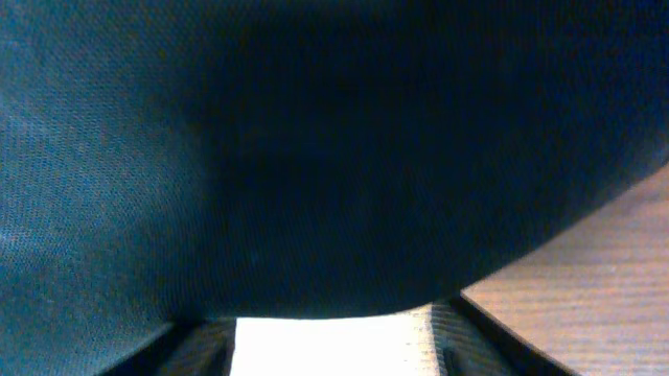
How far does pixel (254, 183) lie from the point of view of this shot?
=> 84 mm
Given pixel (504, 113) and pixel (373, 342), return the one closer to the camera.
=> pixel (504, 113)
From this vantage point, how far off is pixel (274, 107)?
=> 80 mm
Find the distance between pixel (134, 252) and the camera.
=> 84 mm
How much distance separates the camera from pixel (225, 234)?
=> 83 mm
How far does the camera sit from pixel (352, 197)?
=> 83 mm
